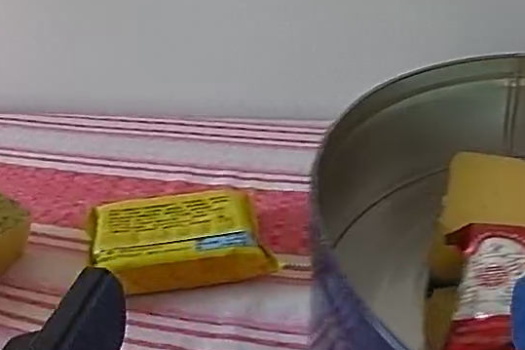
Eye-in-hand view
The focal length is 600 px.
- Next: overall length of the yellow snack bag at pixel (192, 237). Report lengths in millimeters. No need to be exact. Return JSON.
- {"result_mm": 73}
